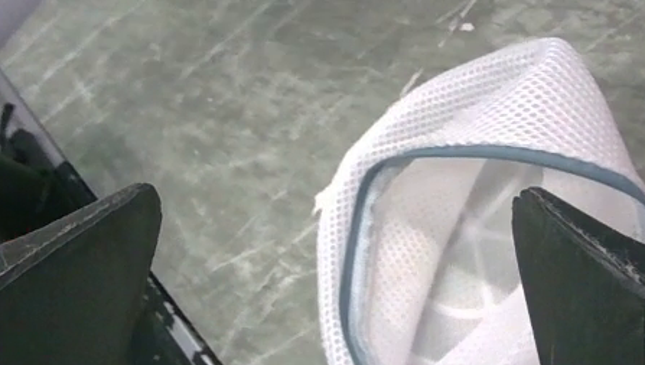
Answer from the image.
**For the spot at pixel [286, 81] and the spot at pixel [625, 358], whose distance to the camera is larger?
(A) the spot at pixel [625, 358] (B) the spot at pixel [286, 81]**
B

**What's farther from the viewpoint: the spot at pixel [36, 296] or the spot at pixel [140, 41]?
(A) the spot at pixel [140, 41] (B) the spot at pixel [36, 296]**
A

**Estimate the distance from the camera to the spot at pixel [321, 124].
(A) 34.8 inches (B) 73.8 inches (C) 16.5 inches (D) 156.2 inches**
C

